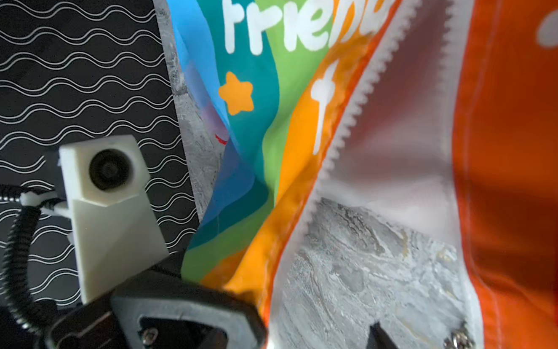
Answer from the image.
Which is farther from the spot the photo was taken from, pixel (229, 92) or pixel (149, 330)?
pixel (229, 92)
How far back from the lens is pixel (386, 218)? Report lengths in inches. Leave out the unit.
5.7
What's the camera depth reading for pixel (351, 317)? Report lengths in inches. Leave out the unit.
7.7
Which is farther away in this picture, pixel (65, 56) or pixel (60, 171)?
pixel (65, 56)
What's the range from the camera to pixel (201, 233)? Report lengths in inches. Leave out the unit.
5.9
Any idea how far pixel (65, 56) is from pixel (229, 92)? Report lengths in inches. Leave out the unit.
21.5
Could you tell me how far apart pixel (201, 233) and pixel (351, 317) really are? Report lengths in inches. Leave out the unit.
4.8
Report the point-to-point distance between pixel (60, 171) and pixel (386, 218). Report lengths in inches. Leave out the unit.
6.7
